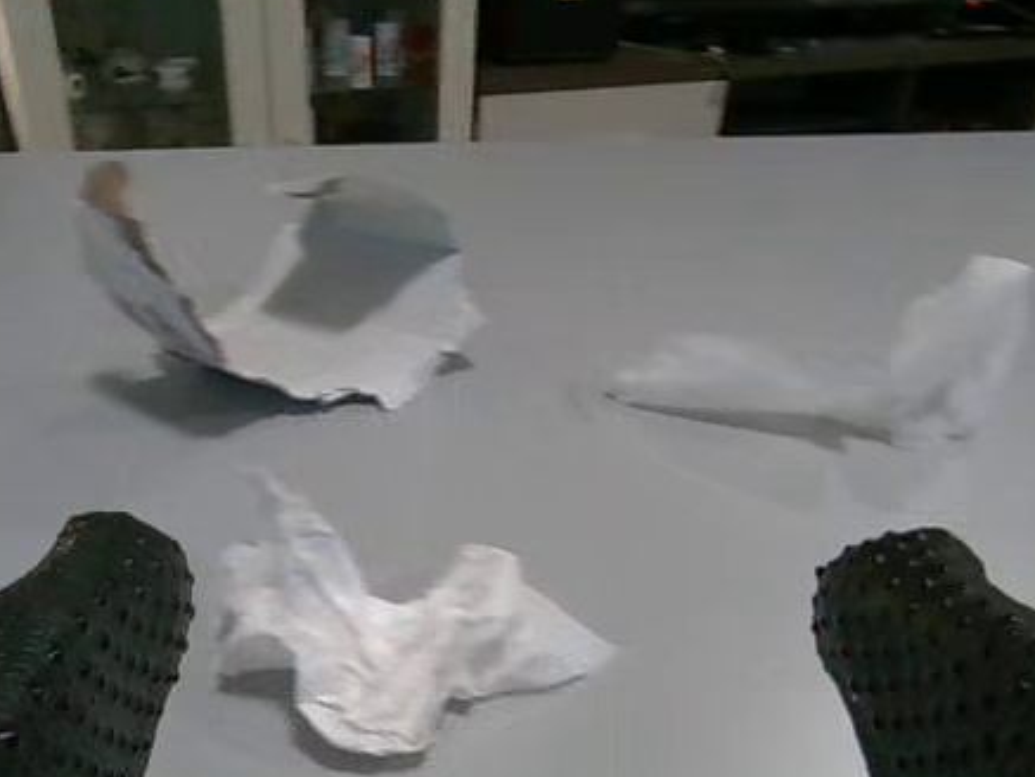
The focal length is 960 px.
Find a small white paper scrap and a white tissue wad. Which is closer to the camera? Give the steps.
Small white paper scrap: pixel (354, 306), depth ≈ 42.2 cm
White tissue wad: pixel (380, 666), depth ≈ 22.6 cm
Depths: 22.6 < 42.2
Closer to the camera: white tissue wad
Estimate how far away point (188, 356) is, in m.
0.365
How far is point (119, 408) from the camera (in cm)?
36.3
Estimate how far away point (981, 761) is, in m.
0.077
